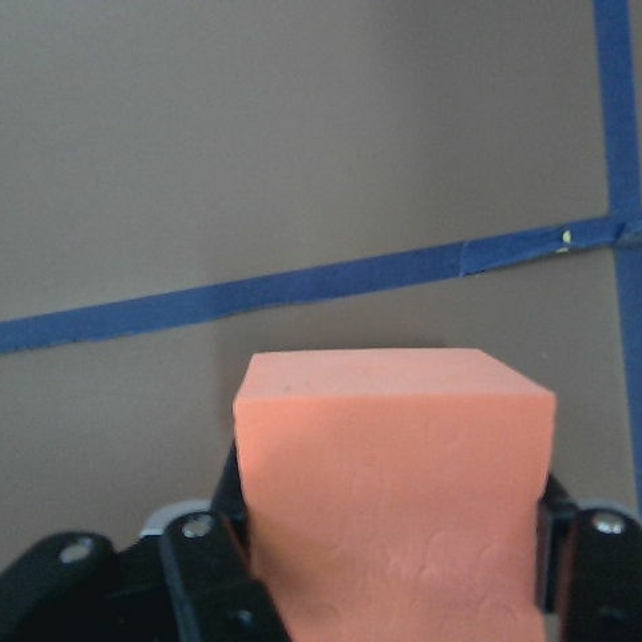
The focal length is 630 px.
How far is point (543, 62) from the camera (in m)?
0.176
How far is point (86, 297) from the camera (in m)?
0.174
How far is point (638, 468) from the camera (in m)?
0.192
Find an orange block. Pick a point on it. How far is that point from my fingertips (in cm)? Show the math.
Where the fingertips would meet: pixel (379, 470), depth: about 15.9 cm
Orange block: pixel (396, 464), depth: about 11.9 cm
Ahead = object depth - fingertip depth = 11.9 - 15.9 = -4.0 cm
Right of the fingertips: about 0.0 cm
Down from the fingertips: about -1.1 cm
Straight-line distance = sqrt(ahead^2 + right^2 + down^2) = sqrt((-4.0)^2 + 0.0^2 + (-1.1)^2) = 4.1 cm
